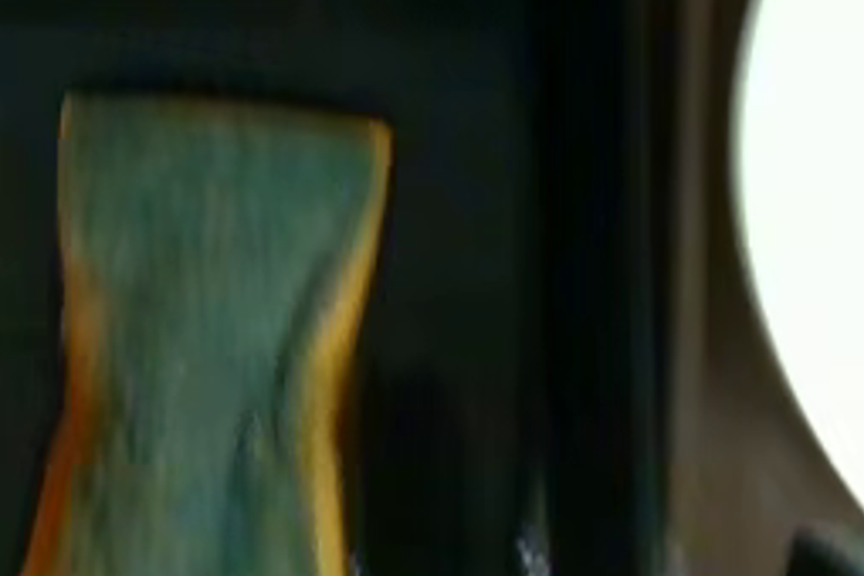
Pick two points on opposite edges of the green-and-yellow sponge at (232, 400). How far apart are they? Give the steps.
True span: about 4.4 cm
Endpoints: (65, 387), (342, 410)
Span in the image = sqrt((342 - 65)^2 + (410 - 387)^2) = 278 px
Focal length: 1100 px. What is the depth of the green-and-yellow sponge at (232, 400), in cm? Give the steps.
Distance from the camera = focal length * true span / span in the image = 1100 * 4.4 / 278 = 17.4 cm
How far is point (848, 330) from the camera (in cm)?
19.8
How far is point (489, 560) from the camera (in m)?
0.20
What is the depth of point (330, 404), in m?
0.18
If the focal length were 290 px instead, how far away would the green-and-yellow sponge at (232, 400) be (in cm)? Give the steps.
Distance from the camera = focal length * true span / span in the image = 290 * 4.4 / 278 = 4.6 cm
